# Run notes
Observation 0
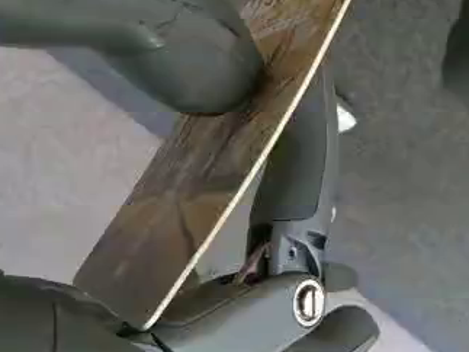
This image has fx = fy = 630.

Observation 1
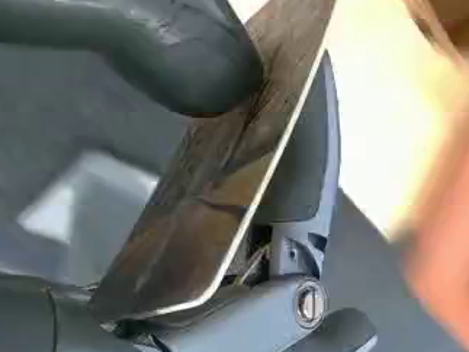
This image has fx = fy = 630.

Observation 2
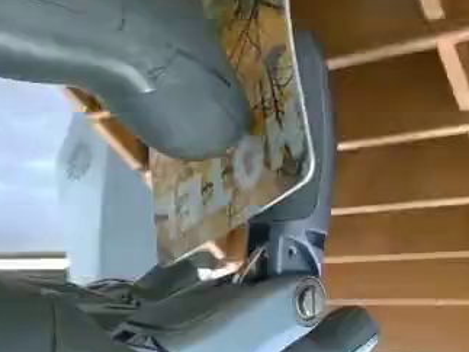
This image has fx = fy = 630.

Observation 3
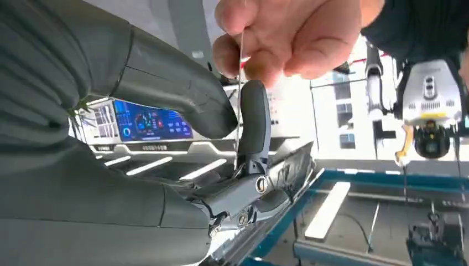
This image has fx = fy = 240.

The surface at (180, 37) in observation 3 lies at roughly 1.12m from the camera.
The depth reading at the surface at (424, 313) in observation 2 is 0.24m.
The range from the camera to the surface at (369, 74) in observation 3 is 1.60m.
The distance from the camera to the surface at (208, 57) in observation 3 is 1.21m.
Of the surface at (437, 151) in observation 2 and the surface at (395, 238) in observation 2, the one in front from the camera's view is the surface at (437, 151) in observation 2.
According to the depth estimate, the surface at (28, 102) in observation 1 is 1.37m from the camera.
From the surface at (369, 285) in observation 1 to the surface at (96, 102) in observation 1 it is 1.45m.
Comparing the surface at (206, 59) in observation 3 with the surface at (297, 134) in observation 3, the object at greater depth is the surface at (297, 134) in observation 3.
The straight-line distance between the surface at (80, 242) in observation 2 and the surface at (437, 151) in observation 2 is 1.26m.
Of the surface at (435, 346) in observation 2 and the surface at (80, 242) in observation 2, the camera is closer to the surface at (435, 346) in observation 2.
